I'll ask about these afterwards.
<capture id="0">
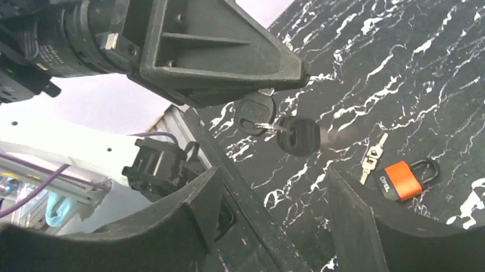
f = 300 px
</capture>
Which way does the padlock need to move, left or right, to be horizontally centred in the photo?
Left.
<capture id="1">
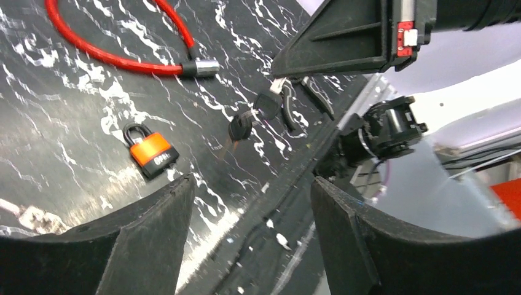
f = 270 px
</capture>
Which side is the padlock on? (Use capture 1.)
Left.
